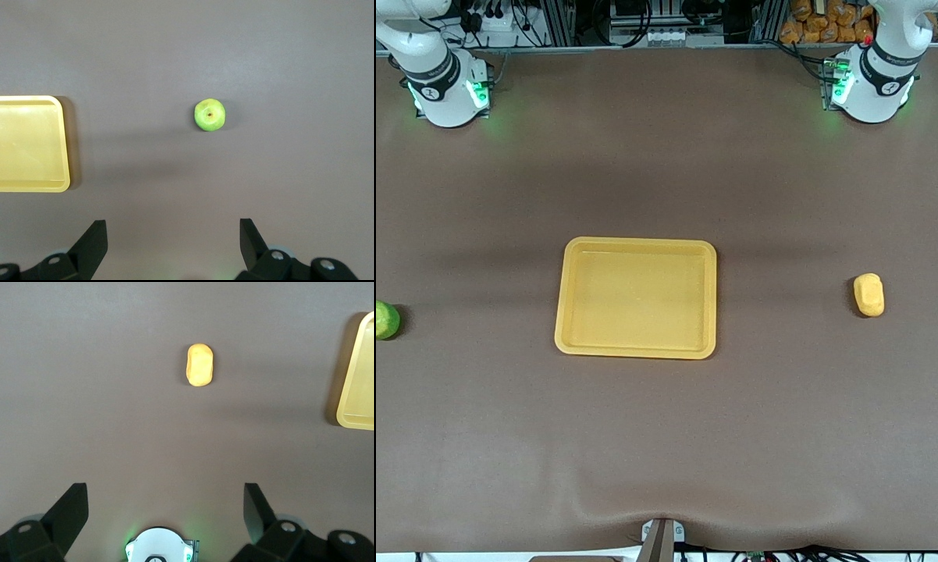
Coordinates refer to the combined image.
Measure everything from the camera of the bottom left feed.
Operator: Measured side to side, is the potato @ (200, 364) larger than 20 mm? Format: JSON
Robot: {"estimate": true}
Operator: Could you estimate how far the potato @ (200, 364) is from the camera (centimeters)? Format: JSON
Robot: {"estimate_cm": 56.1}
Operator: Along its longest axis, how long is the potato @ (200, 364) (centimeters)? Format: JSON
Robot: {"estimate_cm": 9.1}
